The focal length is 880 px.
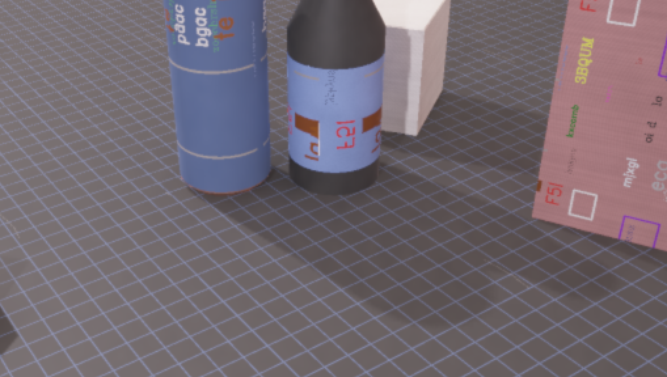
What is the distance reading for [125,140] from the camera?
0.548m

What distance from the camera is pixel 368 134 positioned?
1.589ft

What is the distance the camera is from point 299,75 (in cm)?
46.6

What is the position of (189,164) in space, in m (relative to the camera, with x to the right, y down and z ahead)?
(-0.080, -0.014, 0.486)

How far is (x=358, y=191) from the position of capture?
1.639ft

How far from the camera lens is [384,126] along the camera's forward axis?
0.558 m

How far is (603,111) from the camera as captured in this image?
0.434m

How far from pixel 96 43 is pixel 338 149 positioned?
29.0 centimetres

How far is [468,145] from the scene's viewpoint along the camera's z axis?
0.545 m

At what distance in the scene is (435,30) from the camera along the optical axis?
549 millimetres

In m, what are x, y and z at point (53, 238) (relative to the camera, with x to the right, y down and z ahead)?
(-0.149, 0.027, 0.456)
